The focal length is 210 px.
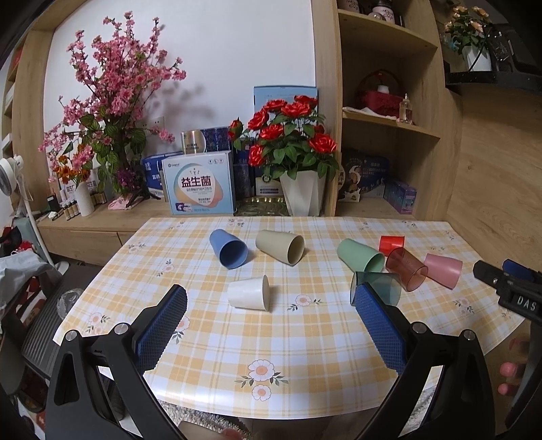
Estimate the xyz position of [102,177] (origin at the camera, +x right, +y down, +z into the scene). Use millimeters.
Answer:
(-913, -258, 842)

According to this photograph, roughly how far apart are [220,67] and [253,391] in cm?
113.1

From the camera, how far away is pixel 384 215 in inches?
30.14

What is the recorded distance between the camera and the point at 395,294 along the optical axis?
1.013 ft

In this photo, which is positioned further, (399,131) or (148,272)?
(399,131)

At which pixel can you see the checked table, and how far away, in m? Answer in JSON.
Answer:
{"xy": [271, 342], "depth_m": 0.301}

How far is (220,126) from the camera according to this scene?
2.943 feet

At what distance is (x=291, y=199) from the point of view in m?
0.703

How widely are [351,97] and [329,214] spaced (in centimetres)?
55.7

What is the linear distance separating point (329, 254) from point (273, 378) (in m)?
0.340

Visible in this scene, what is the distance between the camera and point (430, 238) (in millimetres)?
555

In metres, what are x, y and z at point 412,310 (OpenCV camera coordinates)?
(0.290, 0.174, 0.323)

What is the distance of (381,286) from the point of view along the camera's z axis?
0.322 metres

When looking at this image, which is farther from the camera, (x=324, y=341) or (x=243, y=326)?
(x=243, y=326)

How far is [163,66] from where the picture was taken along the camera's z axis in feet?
2.172

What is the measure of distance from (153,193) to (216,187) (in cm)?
47.9

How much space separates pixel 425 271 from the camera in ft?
1.169

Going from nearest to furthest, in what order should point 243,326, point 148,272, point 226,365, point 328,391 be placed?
point 328,391
point 226,365
point 243,326
point 148,272
